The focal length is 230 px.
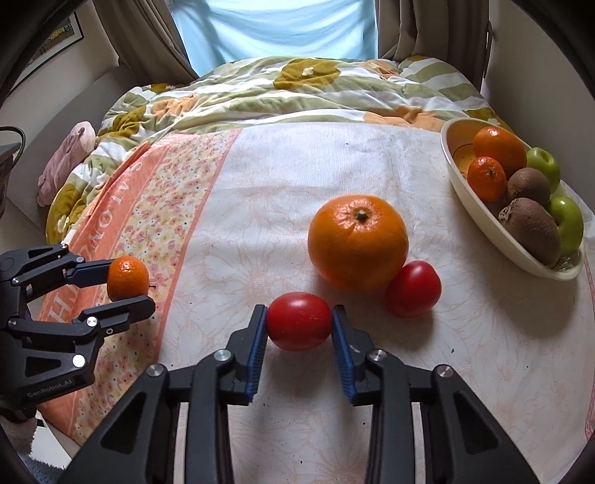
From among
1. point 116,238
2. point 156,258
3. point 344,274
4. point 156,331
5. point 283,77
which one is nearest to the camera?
point 344,274

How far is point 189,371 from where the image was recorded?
7.1 centimetres

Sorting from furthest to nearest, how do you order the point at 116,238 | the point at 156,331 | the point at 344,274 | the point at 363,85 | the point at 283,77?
the point at 283,77, the point at 363,85, the point at 116,238, the point at 156,331, the point at 344,274

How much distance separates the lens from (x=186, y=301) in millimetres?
149

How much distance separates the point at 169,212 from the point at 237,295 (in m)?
0.120

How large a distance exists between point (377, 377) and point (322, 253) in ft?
0.216

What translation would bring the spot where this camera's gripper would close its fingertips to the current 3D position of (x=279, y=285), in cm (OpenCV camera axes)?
(-1.3, -1.7, 1.7)

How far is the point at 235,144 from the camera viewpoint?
9.04 inches

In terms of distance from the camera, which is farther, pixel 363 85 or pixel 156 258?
pixel 363 85

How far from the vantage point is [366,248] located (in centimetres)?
10.5

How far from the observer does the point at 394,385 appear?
61mm

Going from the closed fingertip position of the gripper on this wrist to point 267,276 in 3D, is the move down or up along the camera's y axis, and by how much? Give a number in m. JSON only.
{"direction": "up", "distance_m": 0.022}

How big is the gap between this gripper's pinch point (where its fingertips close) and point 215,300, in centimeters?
6.0

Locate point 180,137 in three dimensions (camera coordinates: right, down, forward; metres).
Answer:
(-0.180, -0.178, 0.282)

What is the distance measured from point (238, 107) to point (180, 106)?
0.332 meters

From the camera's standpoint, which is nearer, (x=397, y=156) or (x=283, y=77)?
(x=397, y=156)

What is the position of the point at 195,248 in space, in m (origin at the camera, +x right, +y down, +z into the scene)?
(-0.082, -0.005, 0.170)

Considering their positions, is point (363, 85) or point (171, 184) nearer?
point (171, 184)

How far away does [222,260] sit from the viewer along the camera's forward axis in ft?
0.528

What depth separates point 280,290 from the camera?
145 mm

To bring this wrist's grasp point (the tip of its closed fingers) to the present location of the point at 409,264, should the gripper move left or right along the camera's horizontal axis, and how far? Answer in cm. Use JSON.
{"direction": "right", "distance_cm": 6.2}

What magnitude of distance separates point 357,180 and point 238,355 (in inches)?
6.26

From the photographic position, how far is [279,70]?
0.695 metres

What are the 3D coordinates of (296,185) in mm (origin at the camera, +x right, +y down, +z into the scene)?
(-1, -57, 185)

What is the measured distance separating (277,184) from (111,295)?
0.158 meters

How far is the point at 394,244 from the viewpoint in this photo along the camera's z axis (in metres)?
0.106

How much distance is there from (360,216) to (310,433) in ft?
0.404
